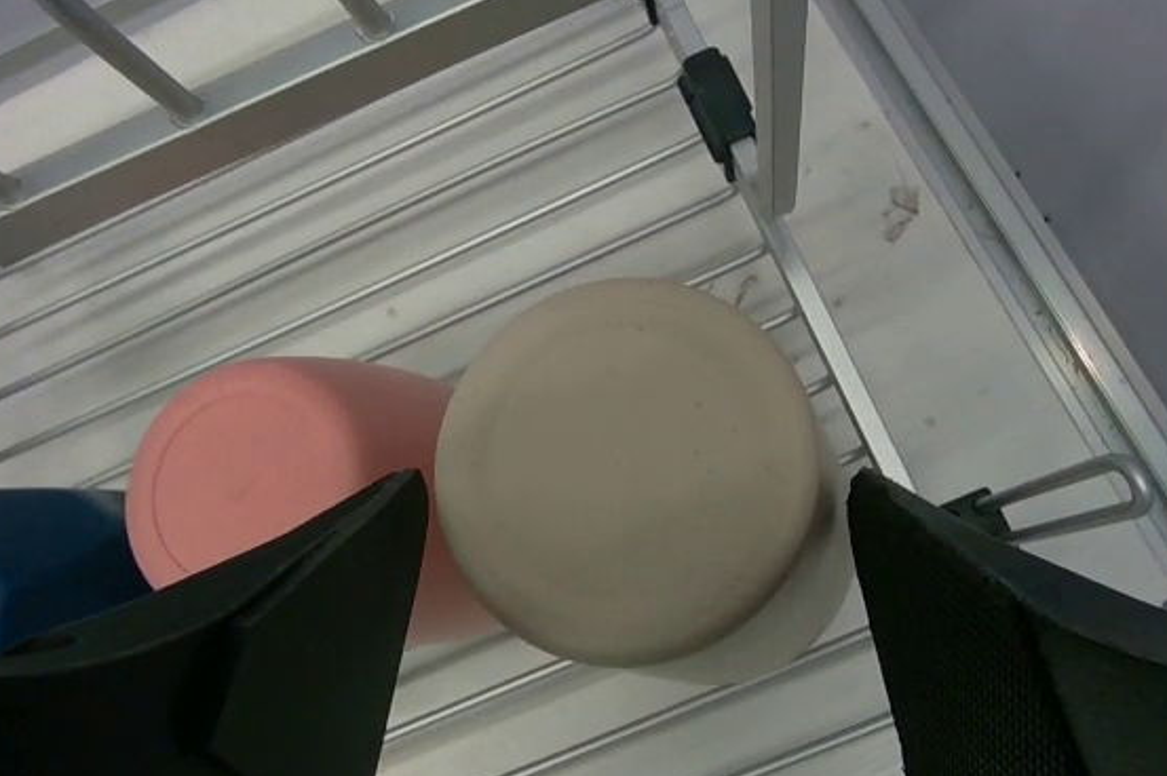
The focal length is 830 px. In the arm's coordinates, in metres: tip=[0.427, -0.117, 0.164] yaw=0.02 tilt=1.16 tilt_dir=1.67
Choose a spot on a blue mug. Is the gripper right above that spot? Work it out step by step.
Blue mug: at (39, 555)
Where the gripper would land: (631, 477)
Offset right in the image ≈ -0.125 m
Offset up in the image ≈ -0.012 m
Image right, in the arm's axes = (cos(yaw), sin(yaw)) = (cos(0.02), sin(0.02)) = (1.000, 0.020)
Image up, in the arm's axes = (-sin(yaw), cos(yaw)) = (-0.020, 1.000)
Move = offset right × image right + offset up × image up = -0.125 × (1.000, 0.020) + (-0.012) × (-0.020, 1.000) = (-0.125, -0.015) m
Target = tip + move = (0.427, -0.117) + (-0.125, -0.015) = (0.302, -0.132) m
Distance to move = √((-0.125)² + (-0.015)²) = 0.126 m
Lined up (within 0.02 m)? 0.126 ≥ 0.02, so no
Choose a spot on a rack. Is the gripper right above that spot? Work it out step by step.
Rack: at (226, 226)
Where the gripper would land: (631, 477)
Offset right in the image ≈ -0.204 m
Offset up in the image ≈ 0.136 m
Image right, in the arm's axes = (cos(yaw), sin(yaw)) = (cos(0.02), sin(0.02)) = (1.000, 0.020)
Image up, in the arm's axes = (-sin(yaw), cos(yaw)) = (-0.020, 1.000)
Move = offset right × image right + offset up × image up = -0.204 × (1.000, 0.020) + 0.136 × (-0.020, 1.000) = (-0.207, 0.132) m
Target = tip + move = (0.427, -0.117) + (-0.207, 0.132) = (0.220, 0.015) m
Distance to move = √((-0.207)² + 0.132²) = 0.246 m
Lined up (within 0.02 m)? 0.246 ≥ 0.02, so no
